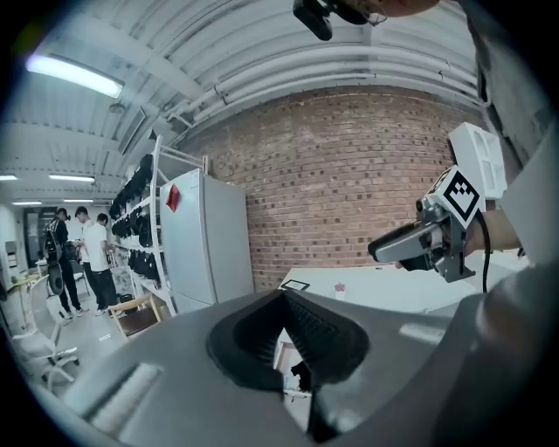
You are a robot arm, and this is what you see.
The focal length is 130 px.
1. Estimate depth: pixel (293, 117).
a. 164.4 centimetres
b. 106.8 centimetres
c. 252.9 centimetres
b
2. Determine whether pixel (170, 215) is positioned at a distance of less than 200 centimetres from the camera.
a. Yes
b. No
a
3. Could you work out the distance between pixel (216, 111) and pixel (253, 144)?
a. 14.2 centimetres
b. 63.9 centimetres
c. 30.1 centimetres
b
